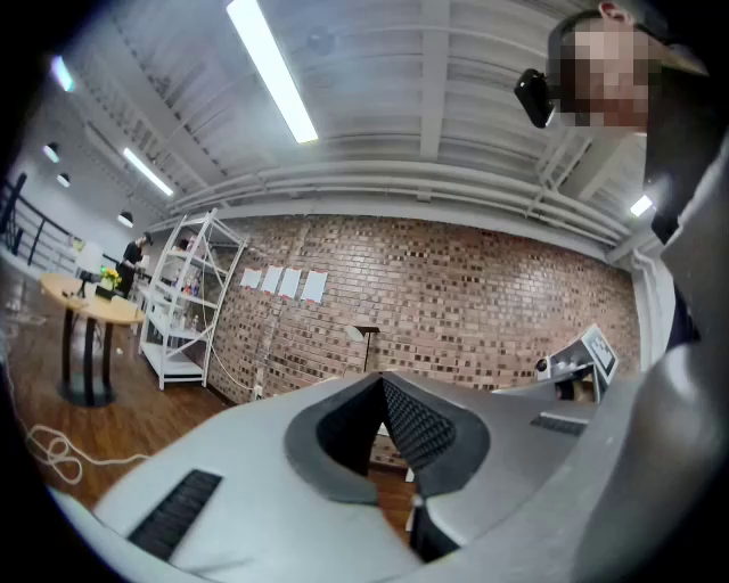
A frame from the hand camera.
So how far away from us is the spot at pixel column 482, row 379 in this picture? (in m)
roughly 1.13 m
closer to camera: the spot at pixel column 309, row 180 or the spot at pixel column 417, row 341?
the spot at pixel column 417, row 341
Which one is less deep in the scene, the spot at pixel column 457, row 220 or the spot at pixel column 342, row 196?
the spot at pixel column 457, row 220
